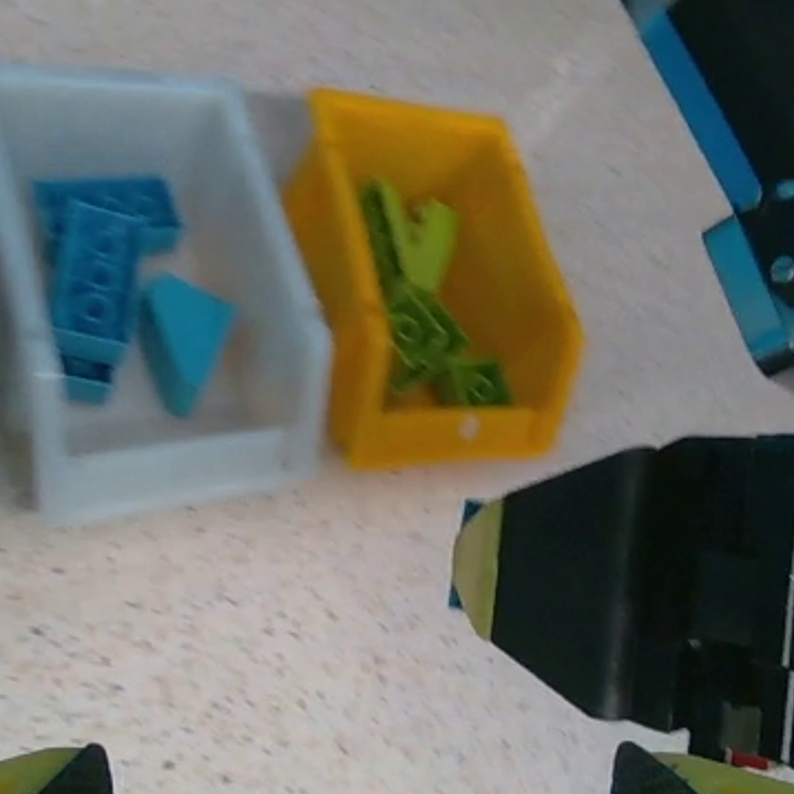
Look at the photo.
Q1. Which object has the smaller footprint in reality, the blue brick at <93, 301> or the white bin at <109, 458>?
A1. the blue brick

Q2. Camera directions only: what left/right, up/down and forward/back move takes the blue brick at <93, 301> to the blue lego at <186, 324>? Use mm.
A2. right by 32 mm / down by 4 mm / forward by 31 mm

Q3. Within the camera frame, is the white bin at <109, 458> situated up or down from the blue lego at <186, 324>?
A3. down

